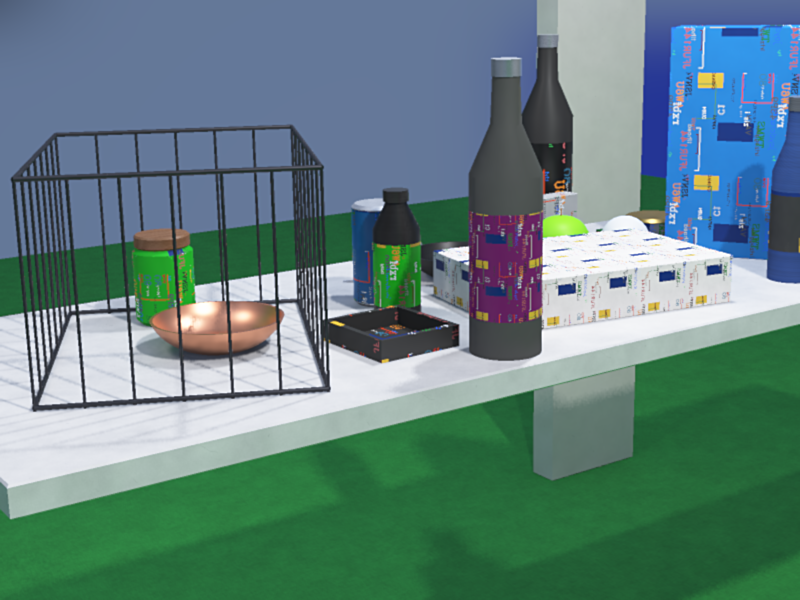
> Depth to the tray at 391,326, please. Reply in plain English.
Depth: 1.41 m.
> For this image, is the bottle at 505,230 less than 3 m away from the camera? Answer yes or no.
Yes
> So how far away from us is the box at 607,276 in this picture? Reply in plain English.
That's 1.42 m.
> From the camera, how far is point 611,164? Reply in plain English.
Somewhere near 2.92 m.
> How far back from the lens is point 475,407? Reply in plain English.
That's 3.55 m.
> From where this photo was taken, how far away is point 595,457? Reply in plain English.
That's 3.08 m.
